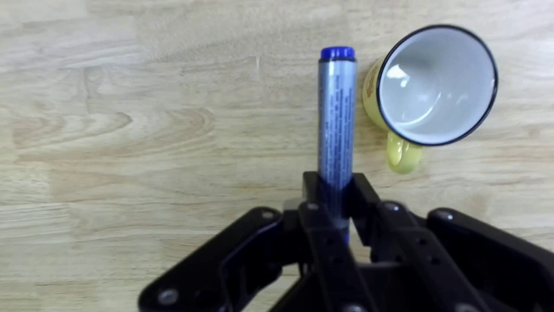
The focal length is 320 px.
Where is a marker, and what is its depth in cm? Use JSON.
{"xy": [337, 61], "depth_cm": 14.5}
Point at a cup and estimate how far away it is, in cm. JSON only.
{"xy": [431, 82], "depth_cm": 32.5}
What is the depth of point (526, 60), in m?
0.331
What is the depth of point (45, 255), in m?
0.395
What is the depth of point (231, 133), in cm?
35.8
